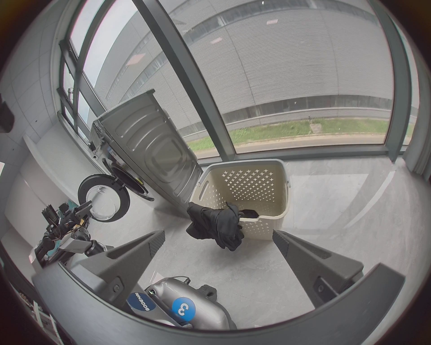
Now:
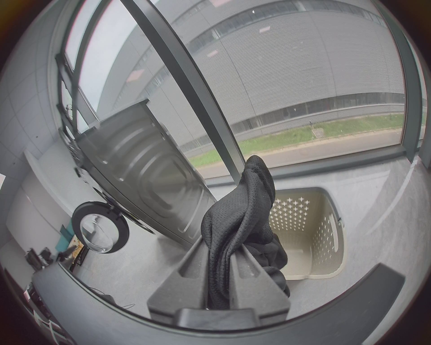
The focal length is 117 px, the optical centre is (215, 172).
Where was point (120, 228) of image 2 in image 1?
[122, 197]
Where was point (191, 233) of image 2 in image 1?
[183, 198]
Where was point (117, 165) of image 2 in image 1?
[129, 140]
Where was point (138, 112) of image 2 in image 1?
[146, 100]
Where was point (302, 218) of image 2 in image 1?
[270, 189]
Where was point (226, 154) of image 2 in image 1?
[215, 137]
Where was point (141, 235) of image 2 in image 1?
[139, 208]
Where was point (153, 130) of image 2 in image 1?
[157, 115]
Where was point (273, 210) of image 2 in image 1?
[246, 179]
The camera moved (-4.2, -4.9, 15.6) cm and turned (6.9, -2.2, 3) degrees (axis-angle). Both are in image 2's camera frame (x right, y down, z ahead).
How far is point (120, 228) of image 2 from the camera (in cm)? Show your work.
Match in image 1: (122, 197)
Lens distortion: too large to triangulate
Depth by eye ≈ 65.7 cm
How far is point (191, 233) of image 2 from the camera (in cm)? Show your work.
Match in image 1: (183, 198)
Lens distortion: too large to triangulate
Depth by eye ≈ 58.1 cm
